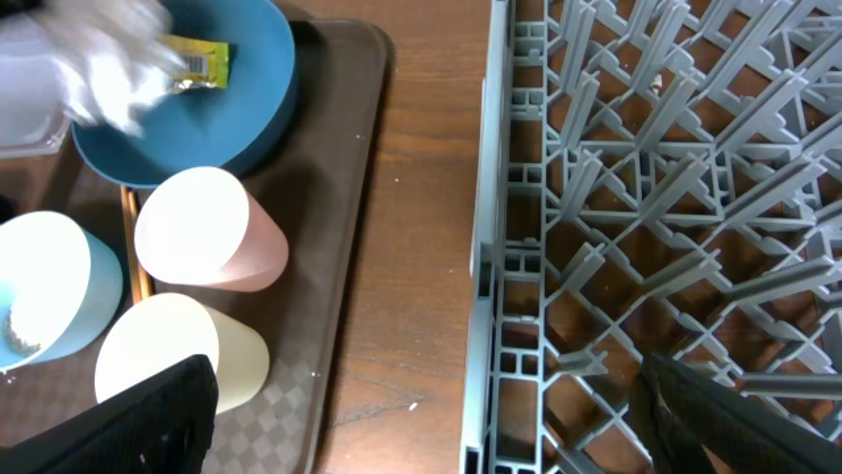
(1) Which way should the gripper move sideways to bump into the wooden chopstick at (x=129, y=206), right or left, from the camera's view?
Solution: Left.
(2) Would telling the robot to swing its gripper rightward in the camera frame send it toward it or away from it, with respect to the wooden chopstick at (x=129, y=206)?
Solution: Away from it.
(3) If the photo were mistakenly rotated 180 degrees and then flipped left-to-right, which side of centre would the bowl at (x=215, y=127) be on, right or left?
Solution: Left.
